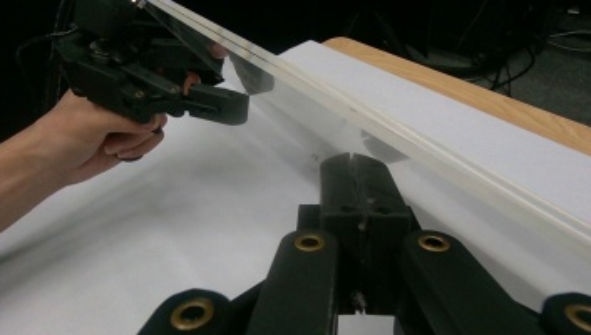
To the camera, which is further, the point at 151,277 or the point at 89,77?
the point at 151,277

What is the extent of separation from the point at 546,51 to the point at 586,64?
0.600ft

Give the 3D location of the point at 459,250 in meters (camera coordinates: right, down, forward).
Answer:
(0.031, 0.016, 0.068)

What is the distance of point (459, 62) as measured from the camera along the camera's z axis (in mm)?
1583

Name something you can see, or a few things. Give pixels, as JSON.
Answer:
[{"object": "strip", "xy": [427, 148]}]

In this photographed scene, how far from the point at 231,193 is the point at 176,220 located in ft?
0.194

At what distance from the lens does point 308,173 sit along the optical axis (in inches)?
14.96

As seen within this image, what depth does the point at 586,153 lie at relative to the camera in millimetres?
359

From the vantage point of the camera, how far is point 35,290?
33.0cm

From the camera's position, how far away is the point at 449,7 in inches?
54.95

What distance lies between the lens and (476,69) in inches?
61.06

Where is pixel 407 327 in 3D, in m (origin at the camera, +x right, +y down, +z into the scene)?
(0.023, 0.032, 0.072)

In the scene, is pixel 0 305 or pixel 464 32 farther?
pixel 464 32

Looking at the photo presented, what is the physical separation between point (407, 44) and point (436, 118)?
130.0cm

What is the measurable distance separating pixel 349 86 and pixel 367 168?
400 mm

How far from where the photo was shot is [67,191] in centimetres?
42.2

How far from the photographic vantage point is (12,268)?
35.3cm

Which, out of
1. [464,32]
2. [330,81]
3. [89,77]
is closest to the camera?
[89,77]
